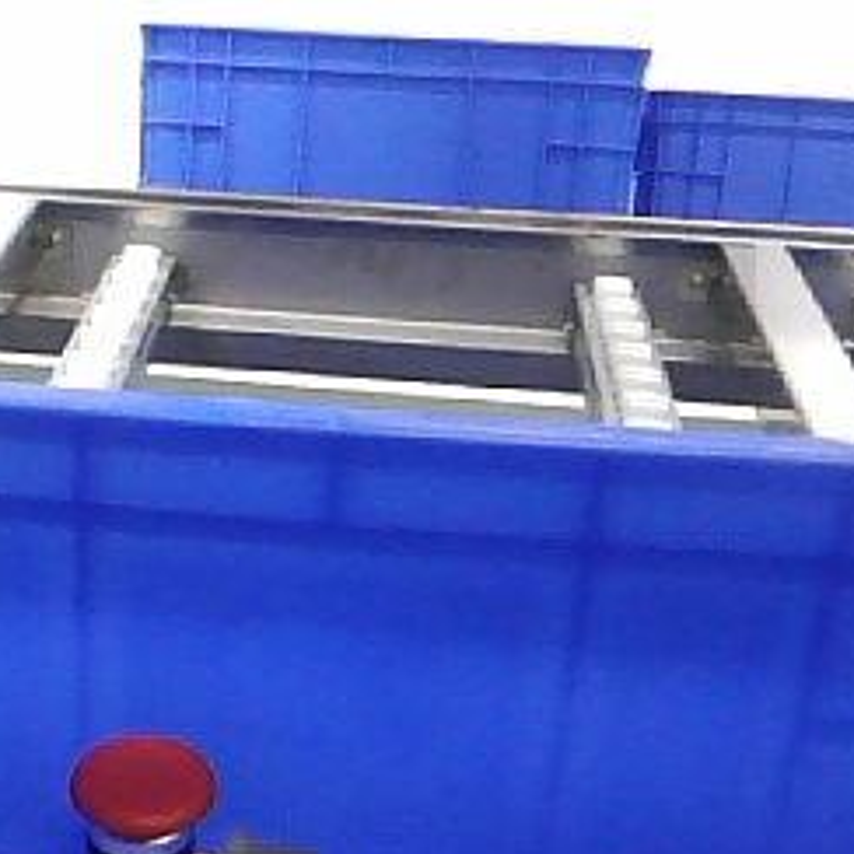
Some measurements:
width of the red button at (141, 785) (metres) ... 0.037
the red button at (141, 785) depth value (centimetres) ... 44.1
